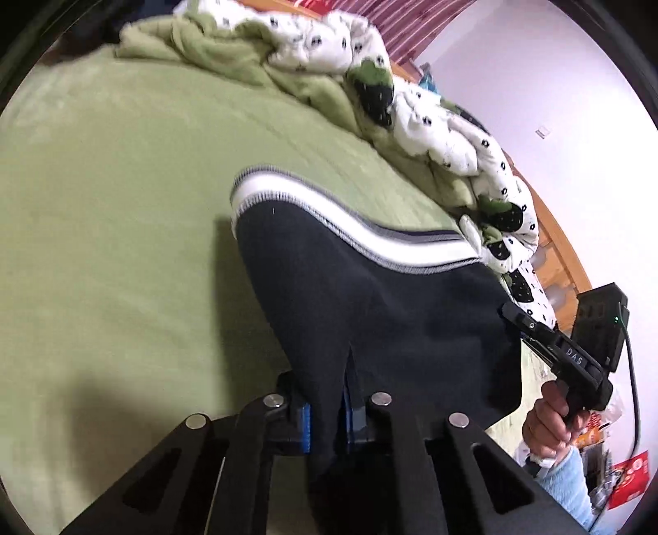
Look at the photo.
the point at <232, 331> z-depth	17.7 centimetres
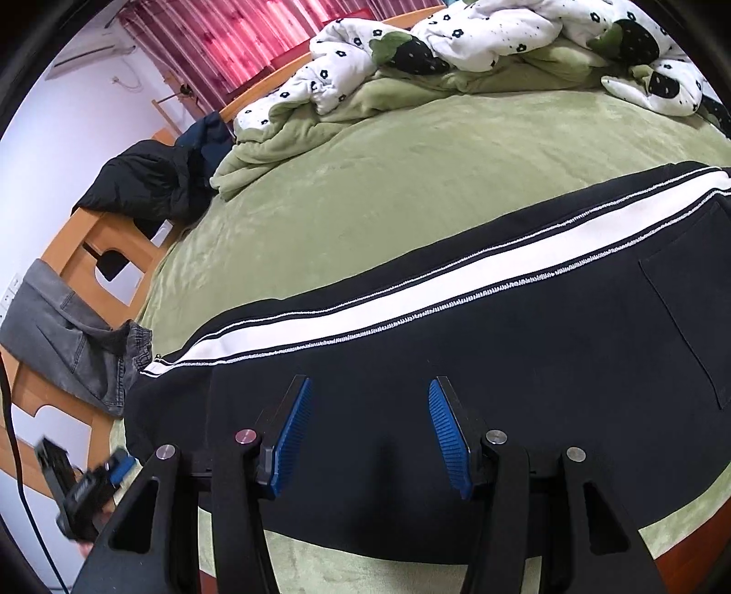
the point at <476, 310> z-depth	20.9 centimetres
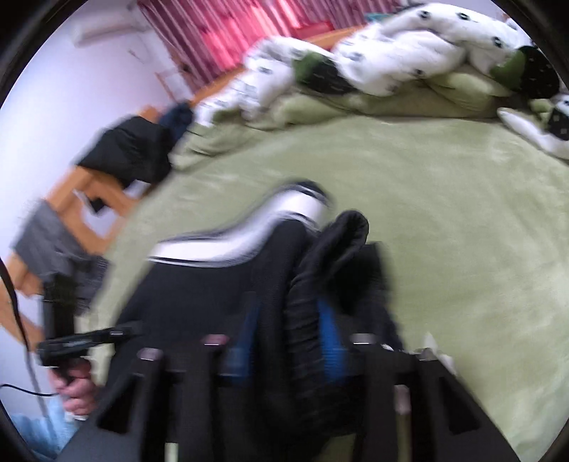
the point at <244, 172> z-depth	52.0 centimetres
